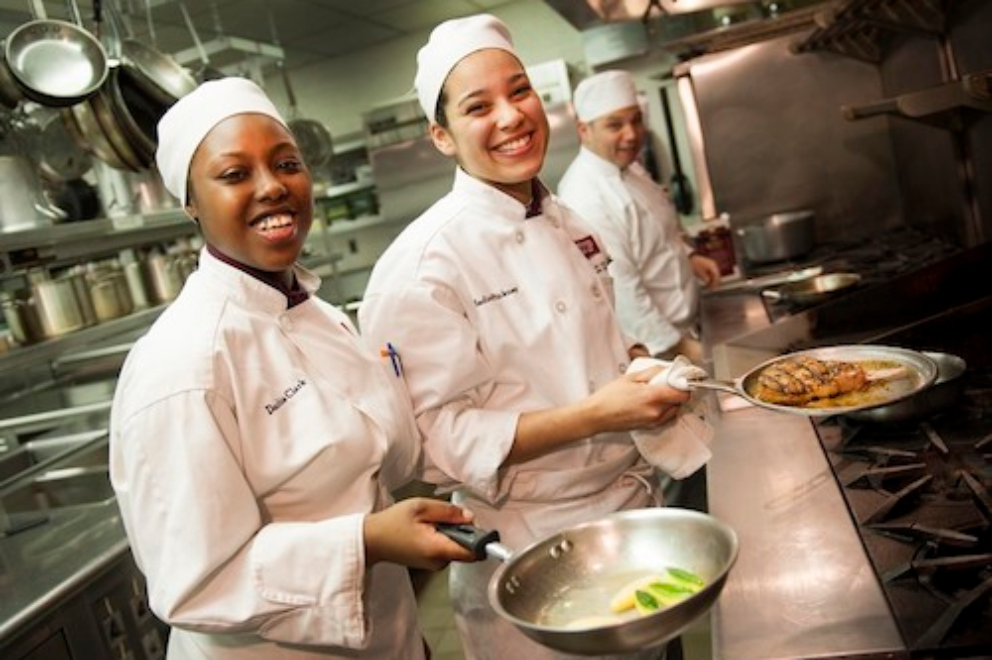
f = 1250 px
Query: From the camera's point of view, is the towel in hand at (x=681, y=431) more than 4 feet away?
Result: Yes.
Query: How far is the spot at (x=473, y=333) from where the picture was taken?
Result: 6 feet.
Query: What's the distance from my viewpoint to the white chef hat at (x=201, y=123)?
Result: 5 feet.
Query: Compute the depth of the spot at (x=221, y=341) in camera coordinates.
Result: 5 feet.
